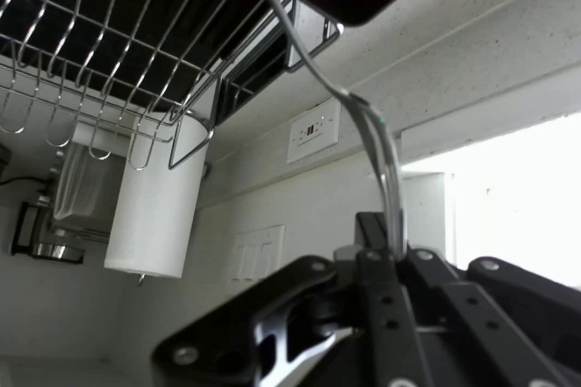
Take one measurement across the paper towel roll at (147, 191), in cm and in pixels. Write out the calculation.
Physical span ≈ 12.8 cm
Edge pixels: (120, 186), (196, 202)
Apparent span = sqrt((196 - 120)^2 + (202 - 186)^2) = 78 px
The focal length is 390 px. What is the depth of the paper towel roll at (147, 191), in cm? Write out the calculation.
Depth = focal length * physical span / apparent span = 390 * 12.8 / 78 = 64.0 cm
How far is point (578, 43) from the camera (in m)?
0.345
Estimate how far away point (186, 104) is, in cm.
51.0
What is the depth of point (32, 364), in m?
1.011
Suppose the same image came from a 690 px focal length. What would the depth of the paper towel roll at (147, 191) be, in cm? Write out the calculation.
Depth = focal length * physical span / apparent span = 690 * 12.8 / 78 = 113.2 cm
